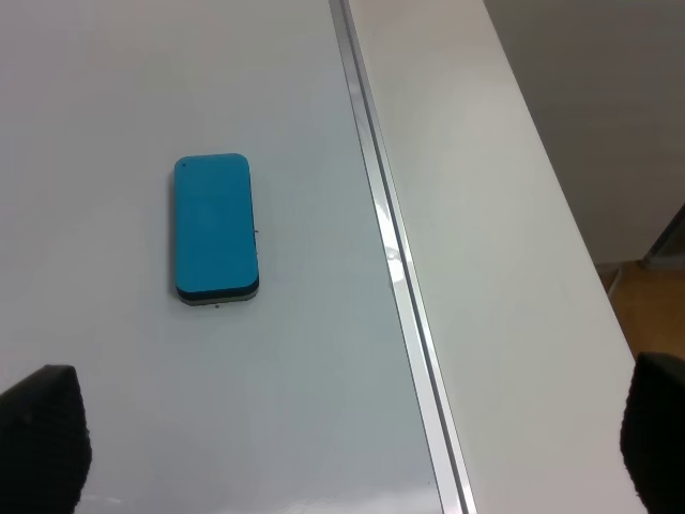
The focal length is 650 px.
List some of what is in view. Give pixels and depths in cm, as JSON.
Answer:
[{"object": "eraser", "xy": [215, 224], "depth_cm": 42.8}, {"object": "pale table", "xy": [503, 235], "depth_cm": 46.9}]

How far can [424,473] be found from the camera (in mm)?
356

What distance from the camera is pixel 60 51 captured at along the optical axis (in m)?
0.54

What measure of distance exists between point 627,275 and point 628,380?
1155 mm

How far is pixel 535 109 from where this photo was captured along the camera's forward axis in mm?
899

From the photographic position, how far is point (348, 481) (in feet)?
1.15

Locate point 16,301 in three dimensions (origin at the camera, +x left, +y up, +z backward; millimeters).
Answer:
(197, -26, -396)

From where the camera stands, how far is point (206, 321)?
401 mm

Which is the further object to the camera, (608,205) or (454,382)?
(608,205)

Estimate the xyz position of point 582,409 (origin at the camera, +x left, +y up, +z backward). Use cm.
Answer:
(-14.1, -9.0, -39.0)

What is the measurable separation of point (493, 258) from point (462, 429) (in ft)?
0.43

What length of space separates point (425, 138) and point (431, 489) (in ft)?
0.92

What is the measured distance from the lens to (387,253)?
1.468 ft

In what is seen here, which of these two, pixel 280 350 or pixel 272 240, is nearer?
pixel 280 350

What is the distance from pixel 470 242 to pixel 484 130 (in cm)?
12.4

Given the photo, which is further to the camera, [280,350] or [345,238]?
[345,238]

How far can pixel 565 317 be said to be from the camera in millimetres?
430

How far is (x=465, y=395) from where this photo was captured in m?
0.39
